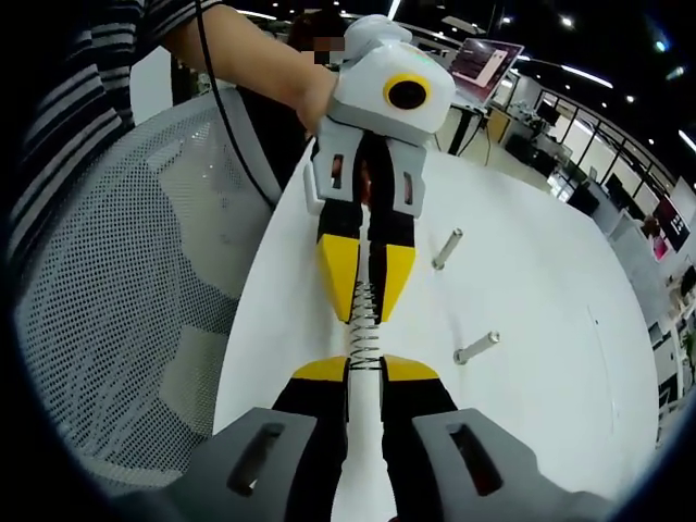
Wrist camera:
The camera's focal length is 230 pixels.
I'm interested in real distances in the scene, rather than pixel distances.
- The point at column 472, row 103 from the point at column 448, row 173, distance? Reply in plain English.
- About 0.255 m, straight-line.
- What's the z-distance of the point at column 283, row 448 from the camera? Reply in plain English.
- Roughly 0.041 m.
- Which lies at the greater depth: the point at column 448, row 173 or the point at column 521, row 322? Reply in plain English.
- My answer is the point at column 448, row 173.
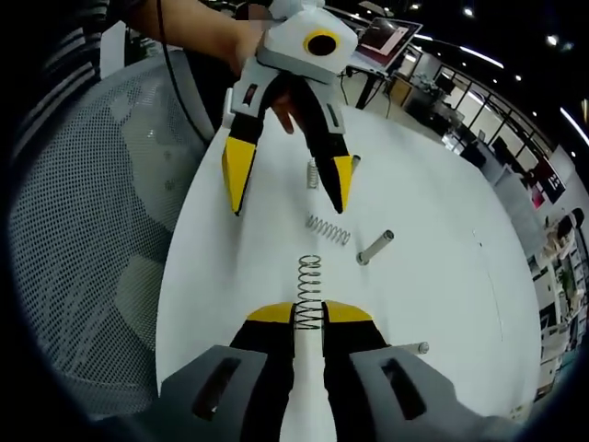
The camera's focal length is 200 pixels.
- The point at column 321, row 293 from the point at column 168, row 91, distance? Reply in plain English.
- About 0.323 m, straight-line.
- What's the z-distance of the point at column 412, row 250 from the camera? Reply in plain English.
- Roughly 0.252 m.
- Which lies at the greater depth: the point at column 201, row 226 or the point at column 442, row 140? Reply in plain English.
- My answer is the point at column 442, row 140.
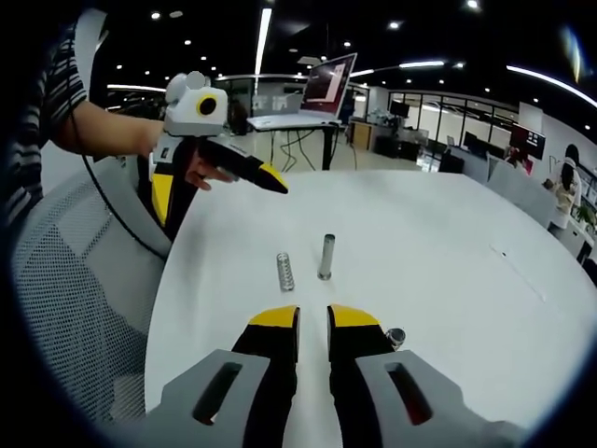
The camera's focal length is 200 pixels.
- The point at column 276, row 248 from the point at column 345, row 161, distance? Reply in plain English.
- About 3.672 m, straight-line.
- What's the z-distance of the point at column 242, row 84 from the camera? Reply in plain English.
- Roughly 4.340 m.
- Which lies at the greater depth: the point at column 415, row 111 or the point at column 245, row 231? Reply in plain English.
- My answer is the point at column 415, row 111.
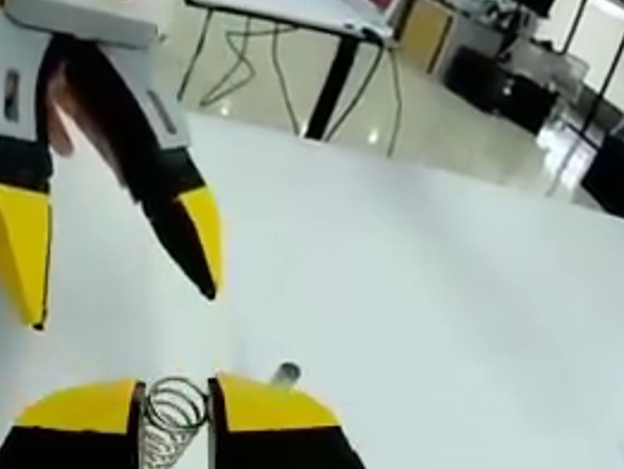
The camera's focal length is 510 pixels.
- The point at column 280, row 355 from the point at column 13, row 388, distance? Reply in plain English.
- About 0.168 m, straight-line.
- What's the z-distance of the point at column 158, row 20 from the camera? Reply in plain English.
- Roughly 0.213 m.
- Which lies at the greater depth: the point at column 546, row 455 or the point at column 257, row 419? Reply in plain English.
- My answer is the point at column 546, row 455.
